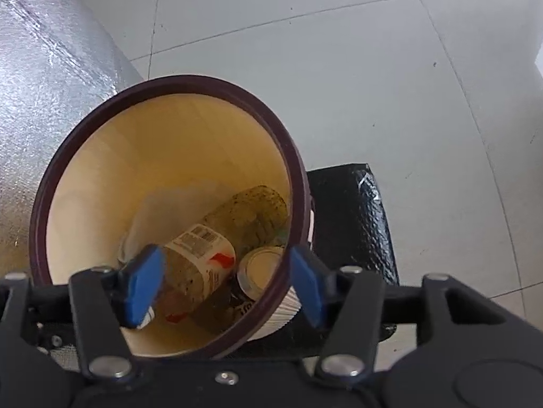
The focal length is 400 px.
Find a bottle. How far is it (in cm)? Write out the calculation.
Position in the image: (201, 256)
Edge pixels: (194, 224), (233, 272)
Size in the image = sqrt((233 - 194)**2 + (272 - 224)**2) = 62 px
True size ~ 6.3 cm
Depth = focal length * true size / size in the image = 400 * 6.3 / 62 = 40.6 cm
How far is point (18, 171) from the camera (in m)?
0.391
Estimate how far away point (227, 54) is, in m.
1.039
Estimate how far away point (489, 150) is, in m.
0.713
